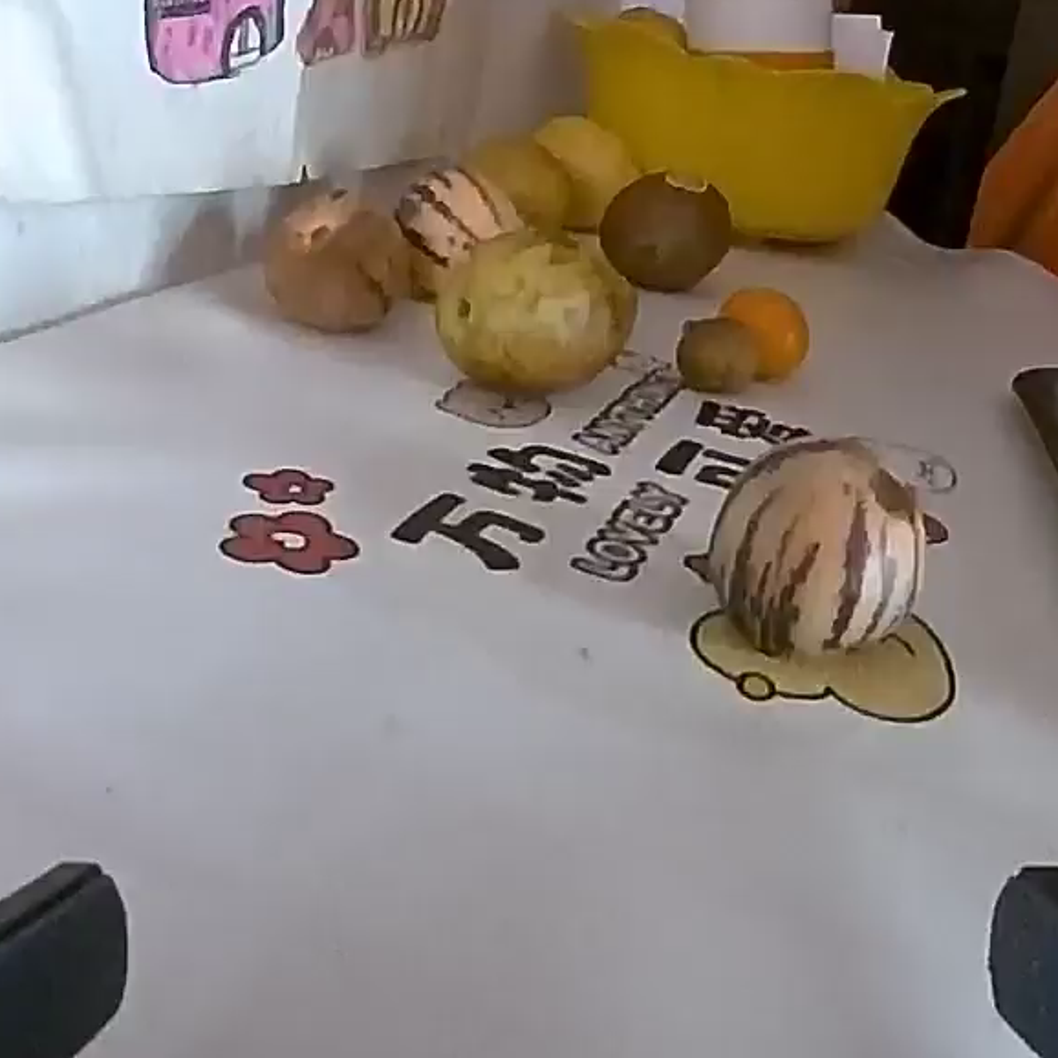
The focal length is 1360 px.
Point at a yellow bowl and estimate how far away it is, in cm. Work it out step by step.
Location: (804, 151)
Edge pixels: (589, 94), (898, 178)
Size in pixels = sqrt((898 - 589)^2 + (178 - 94)^2) = 320 px
Physical size: about 16.9 cm
Depth = focal length * physical size / size in pixels = 1360 * 16.9 / 320 = 71.8 cm
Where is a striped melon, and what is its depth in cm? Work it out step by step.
Location: (815, 555)
Edge pixels: (711, 547), (925, 547)
Size in pixels = 925 - 711 = 214 px
Physical size: about 4.7 cm
Depth = focal length * physical size / size in pixels = 1360 * 4.7 / 214 = 29.9 cm
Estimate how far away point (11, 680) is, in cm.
23.6
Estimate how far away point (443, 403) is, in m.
0.41
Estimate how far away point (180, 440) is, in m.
0.35
